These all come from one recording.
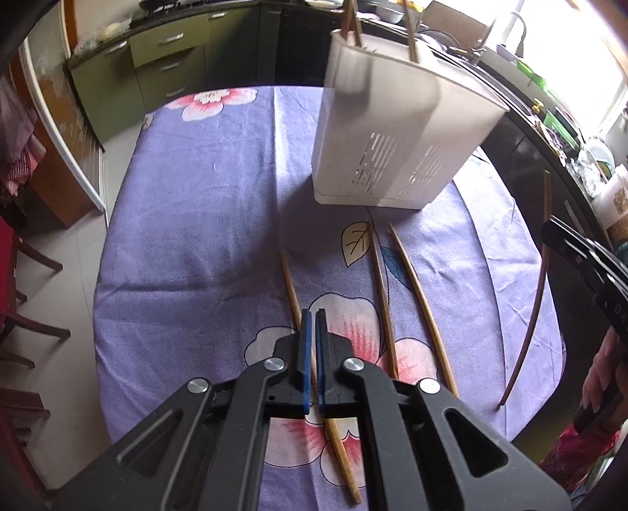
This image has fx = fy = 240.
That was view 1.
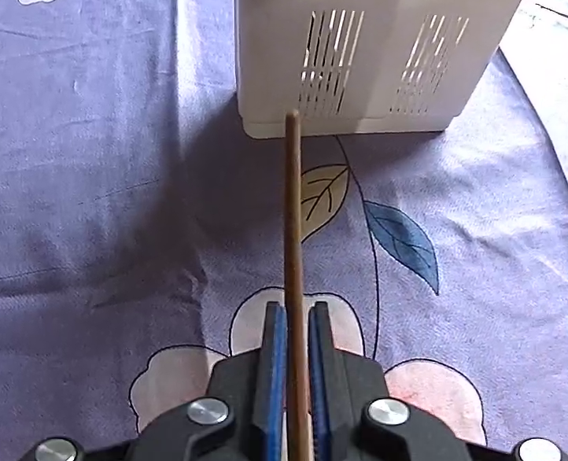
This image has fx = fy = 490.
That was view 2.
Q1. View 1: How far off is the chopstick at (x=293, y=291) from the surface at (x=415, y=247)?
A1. 13.3cm

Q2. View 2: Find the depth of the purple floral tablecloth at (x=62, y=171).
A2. 25.6cm

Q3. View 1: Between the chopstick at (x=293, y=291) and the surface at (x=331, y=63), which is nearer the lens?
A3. The surface at (x=331, y=63)

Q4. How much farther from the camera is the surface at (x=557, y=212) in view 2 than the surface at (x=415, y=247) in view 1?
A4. 3.7cm

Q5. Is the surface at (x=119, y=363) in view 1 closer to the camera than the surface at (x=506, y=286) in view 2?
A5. Yep

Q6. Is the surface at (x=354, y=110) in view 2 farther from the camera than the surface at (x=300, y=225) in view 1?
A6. Yep

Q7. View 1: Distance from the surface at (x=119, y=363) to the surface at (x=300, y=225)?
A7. 21.2cm

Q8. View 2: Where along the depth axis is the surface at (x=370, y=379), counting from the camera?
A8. 9.3cm

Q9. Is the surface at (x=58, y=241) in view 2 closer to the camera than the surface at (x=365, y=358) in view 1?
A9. Nope

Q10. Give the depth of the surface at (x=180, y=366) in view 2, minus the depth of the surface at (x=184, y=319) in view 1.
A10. 4.2cm

